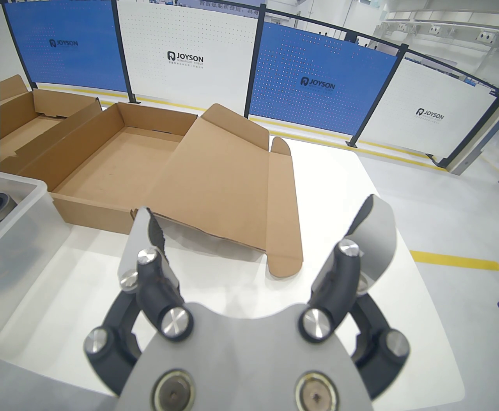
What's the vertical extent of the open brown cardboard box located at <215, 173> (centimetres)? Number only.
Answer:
6.8
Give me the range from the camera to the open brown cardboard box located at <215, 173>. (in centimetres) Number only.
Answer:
36.2
